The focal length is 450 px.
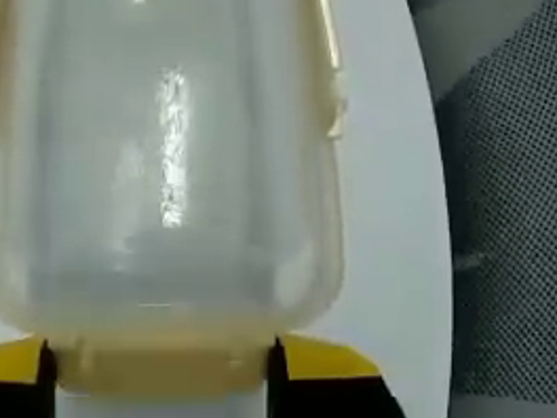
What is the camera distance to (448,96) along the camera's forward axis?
0.942ft

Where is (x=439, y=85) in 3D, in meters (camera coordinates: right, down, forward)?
(0.116, -0.080, 0.292)

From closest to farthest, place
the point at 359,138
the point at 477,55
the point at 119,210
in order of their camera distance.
the point at 119,210 → the point at 359,138 → the point at 477,55

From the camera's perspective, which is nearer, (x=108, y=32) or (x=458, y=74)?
(x=108, y=32)

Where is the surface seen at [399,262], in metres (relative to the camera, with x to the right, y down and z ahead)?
(0.067, 0.031, 0.238)

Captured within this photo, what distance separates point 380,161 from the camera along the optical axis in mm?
244

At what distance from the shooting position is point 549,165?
0.234 metres

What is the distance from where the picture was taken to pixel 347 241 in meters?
0.230

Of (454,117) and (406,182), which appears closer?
(406,182)

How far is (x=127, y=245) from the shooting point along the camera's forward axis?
16.4cm

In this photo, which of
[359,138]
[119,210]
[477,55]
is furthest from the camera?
[477,55]

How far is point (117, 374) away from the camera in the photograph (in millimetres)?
109

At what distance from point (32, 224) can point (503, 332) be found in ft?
0.884

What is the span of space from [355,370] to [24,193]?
0.137 m

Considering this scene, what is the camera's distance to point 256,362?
0.380 ft

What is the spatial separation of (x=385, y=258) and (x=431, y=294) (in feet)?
0.127

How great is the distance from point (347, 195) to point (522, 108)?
0.130m

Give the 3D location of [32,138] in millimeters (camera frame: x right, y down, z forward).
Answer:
(-98, -26, 158)

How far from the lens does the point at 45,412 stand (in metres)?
0.076

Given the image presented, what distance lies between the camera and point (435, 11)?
11.21 inches

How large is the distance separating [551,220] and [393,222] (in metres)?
0.104

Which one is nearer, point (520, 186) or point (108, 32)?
point (108, 32)

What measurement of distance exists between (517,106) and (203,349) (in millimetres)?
239
